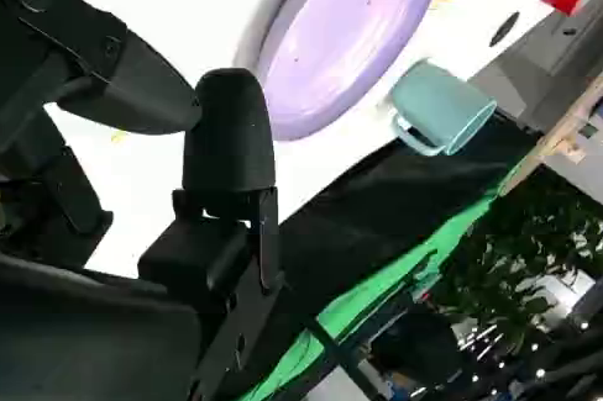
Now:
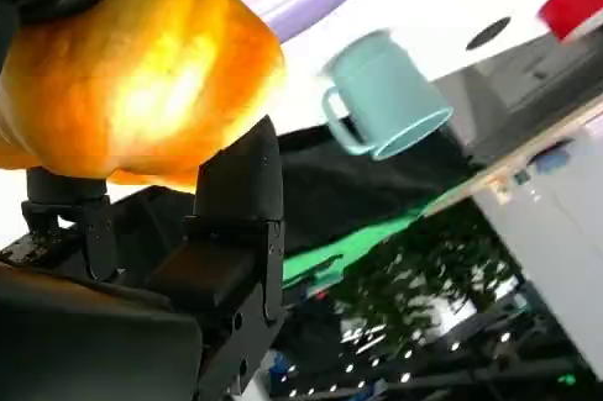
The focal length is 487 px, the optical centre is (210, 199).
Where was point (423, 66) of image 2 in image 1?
[458, 71]
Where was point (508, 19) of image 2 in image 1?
[517, 13]
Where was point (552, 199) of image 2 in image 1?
out of view
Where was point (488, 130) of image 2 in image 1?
[536, 98]
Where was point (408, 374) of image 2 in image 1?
[542, 369]
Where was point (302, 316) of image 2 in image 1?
[411, 329]
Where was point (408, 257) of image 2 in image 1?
[499, 243]
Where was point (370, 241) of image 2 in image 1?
[458, 230]
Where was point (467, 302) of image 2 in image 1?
[579, 273]
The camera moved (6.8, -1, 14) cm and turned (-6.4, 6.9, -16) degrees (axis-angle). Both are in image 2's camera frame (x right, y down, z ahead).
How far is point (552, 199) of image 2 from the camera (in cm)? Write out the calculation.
Same point in image 1: out of view, so can't triangulate
Depth by eye ≈ 207.3 cm
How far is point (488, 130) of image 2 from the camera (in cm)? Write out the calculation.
Same point in image 1: (536, 98)
Lens distortion: small
Without the rotation = (536, 98) rotated by (6.4, -6.9, 16) degrees = (484, 132)
Parallax in x = 484 − 488 = -4 px, too small to triangulate
Depth by eye ≈ 193.7 cm
